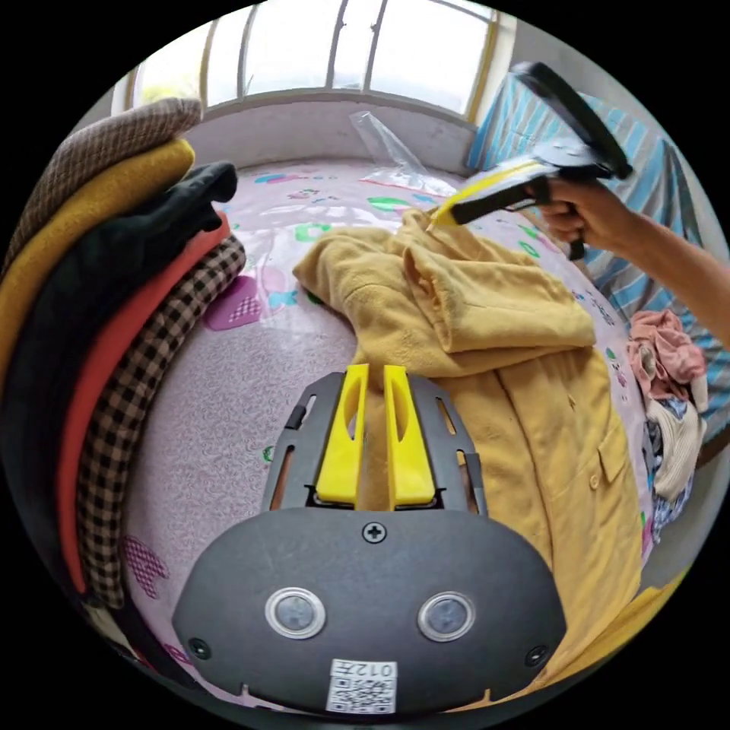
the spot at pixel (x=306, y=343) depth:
254 millimetres
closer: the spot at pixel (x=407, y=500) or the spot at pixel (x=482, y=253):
the spot at pixel (x=407, y=500)
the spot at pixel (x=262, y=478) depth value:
174 millimetres
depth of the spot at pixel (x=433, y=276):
215 millimetres
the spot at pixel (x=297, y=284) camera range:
304 millimetres
